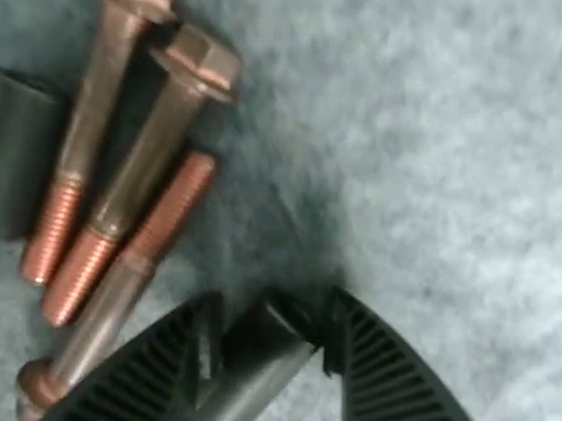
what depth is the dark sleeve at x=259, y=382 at 11.0 centimeters, roughly.
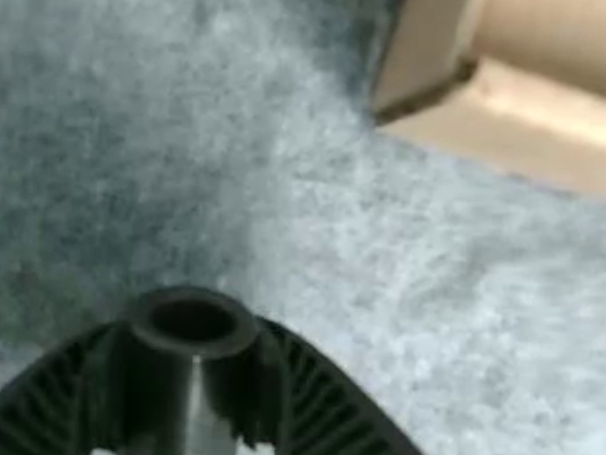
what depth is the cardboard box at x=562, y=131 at 8.3 centimeters, roughly.
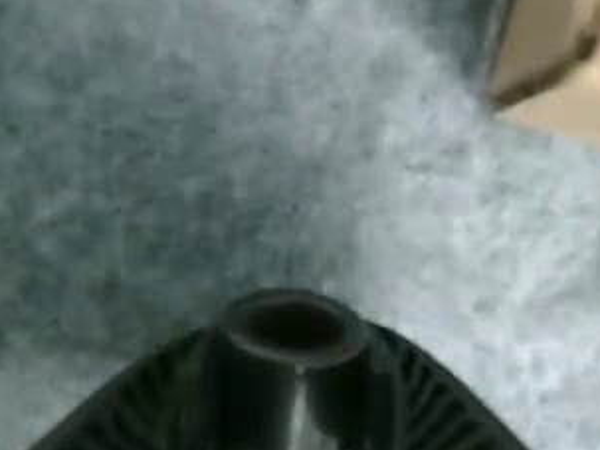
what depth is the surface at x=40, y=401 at 13.7 centimeters, roughly.
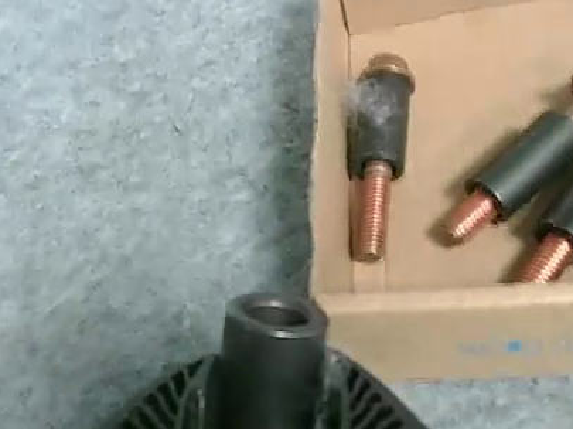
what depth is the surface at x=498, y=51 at 22.9 centimeters, roughly.
